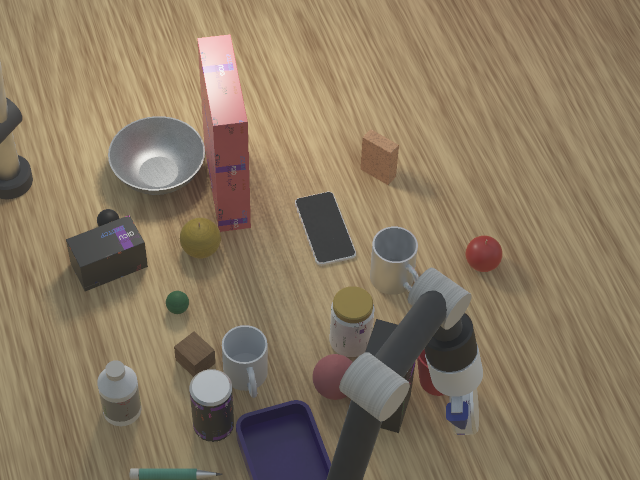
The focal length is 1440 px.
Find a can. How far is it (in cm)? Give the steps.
Location: (212, 405)
Endpoints: (191, 407), (232, 403)
Apparent span = √((232 − 191)² + (407 − 403)²) = 41 px
Actual span ≈ 6.3 cm
Distance = focal length × actual span ÷ apparent span = 1440 × 6.3 ÷ 41 = 221.3 cm
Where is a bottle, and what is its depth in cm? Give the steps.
Location: (119, 394)
Endpoints: (100, 397), (138, 389)
Apparent span = √((138 − 100)² + (397 − 389)²) = 39 px
Actual span ≈ 6.1 cm
Distance = focal length × actual span ÷ apparent span = 1440 × 6.1 ÷ 39 = 225.2 cm
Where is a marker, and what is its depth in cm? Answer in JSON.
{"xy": [169, 474], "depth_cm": 225.3}
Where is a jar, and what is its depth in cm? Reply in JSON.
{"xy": [351, 321], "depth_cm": 231.8}
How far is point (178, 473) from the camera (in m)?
2.253
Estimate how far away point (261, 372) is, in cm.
234.2
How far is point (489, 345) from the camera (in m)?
2.427
